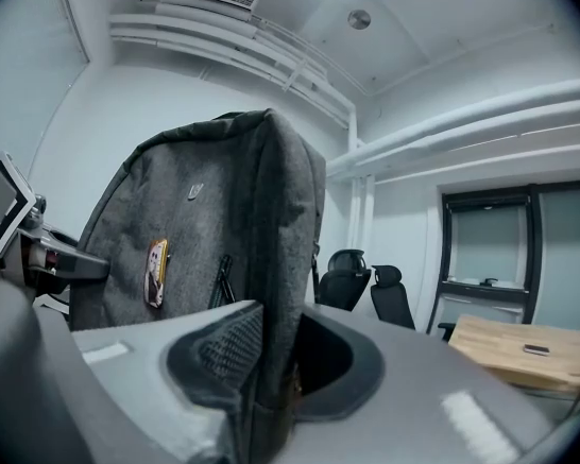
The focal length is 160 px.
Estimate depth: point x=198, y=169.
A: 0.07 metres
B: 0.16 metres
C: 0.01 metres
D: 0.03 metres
B: 0.16 metres
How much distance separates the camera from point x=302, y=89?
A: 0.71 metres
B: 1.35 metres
B: 1.35 metres
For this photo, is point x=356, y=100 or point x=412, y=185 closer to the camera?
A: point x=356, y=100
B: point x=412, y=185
B: point x=412, y=185
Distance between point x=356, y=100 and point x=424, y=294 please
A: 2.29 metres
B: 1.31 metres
A: 2.29 metres
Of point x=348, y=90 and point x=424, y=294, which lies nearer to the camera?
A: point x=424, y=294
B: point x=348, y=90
A: point x=424, y=294
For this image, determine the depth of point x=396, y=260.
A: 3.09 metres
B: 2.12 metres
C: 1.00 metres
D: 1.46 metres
D: 1.46 metres
